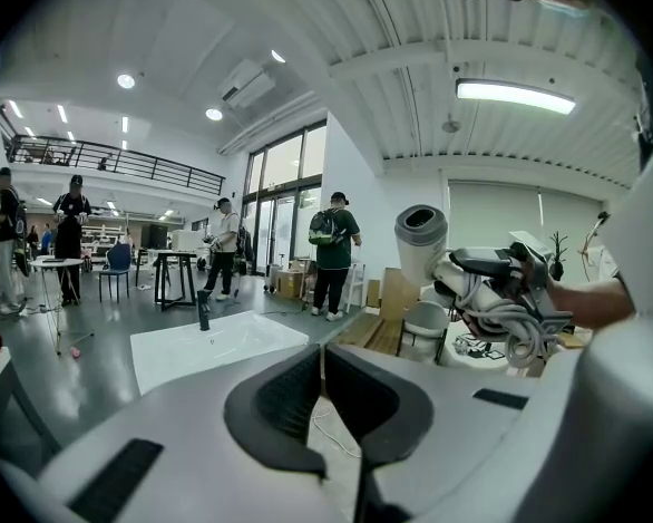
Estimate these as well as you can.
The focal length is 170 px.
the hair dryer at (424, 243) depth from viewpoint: 0.19 metres
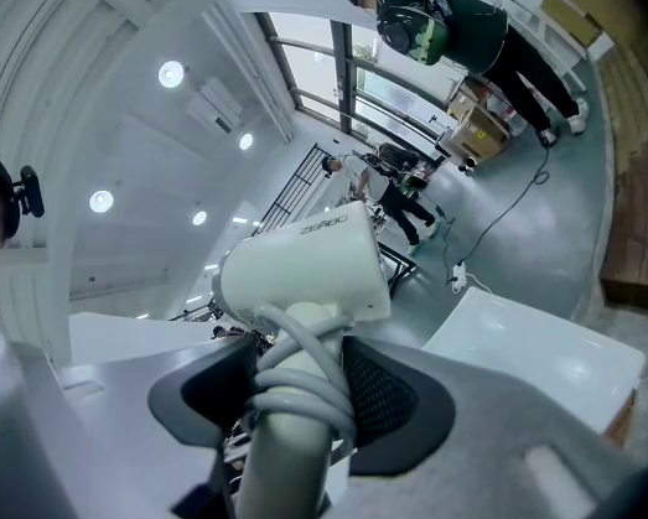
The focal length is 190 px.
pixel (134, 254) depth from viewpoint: 4.08 metres
